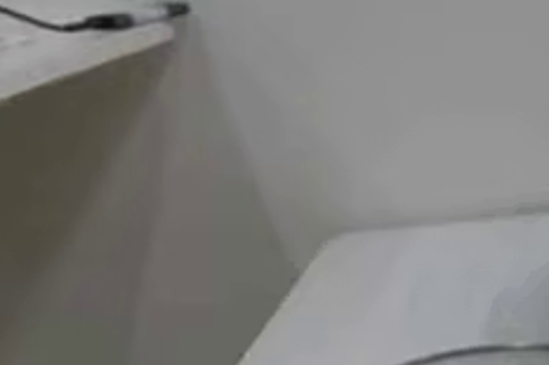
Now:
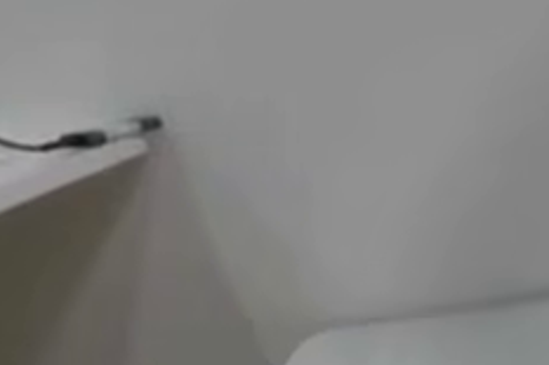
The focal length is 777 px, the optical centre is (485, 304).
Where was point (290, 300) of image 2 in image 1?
[317, 200]
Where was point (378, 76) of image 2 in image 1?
out of view
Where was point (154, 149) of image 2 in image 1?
[181, 36]
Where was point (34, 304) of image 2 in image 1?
[57, 195]
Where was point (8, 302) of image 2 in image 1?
[31, 192]
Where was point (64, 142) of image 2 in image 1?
[90, 24]
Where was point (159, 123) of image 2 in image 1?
[186, 9]
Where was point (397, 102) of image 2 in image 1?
out of view
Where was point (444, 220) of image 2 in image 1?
[476, 122]
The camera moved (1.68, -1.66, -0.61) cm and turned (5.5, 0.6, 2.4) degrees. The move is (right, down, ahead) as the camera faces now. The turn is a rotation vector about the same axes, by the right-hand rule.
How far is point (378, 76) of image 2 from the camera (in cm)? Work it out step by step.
Same point in image 1: out of view, so can't triangulate
Depth by eye ≈ 66.5 cm
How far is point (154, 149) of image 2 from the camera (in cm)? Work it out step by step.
Same point in image 1: (181, 36)
Lens distortion: small
Without the rotation = (181, 36) rotated by (-5.5, -0.6, -2.4) degrees = (171, 129)
Parallax in y = 129 − 149 = -20 px
Pixels from centre = 129 − 304 = -175 px
Depth = (focal length × move down − pixels from centre × move ahead) / parallax = (777 × (-1.66) − (-175) × (-0.61)) / (-20) = (-1289.82 − 106.75) / (-20) = -1396.57 / (-20) = 69.8 cm
